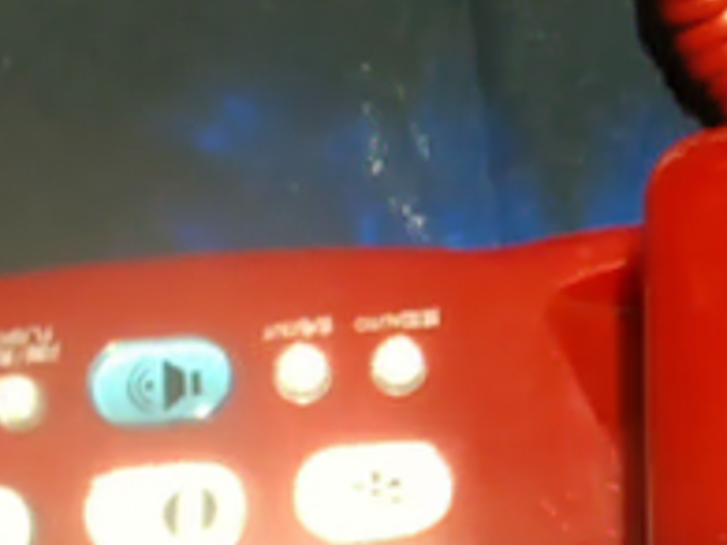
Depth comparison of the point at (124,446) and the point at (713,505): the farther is the point at (124,446).
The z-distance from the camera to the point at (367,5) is 290 mm.
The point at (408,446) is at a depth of 253 mm.
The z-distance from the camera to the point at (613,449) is 255 mm.
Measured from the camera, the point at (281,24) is 291 mm away.
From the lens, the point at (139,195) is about 289 mm away.
